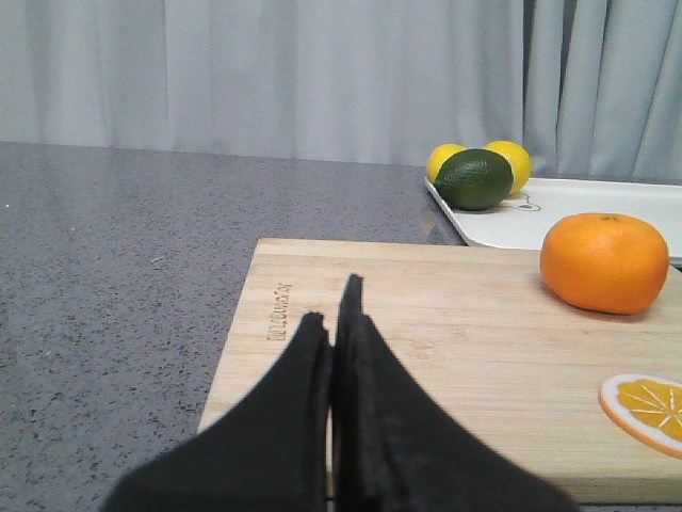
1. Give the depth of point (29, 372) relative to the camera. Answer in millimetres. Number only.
268
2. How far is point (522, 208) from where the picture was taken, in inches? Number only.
23.6
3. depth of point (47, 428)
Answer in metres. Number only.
0.232
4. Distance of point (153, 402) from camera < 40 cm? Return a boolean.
True
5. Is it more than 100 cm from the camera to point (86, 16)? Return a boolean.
False
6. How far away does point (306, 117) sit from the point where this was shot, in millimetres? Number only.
764
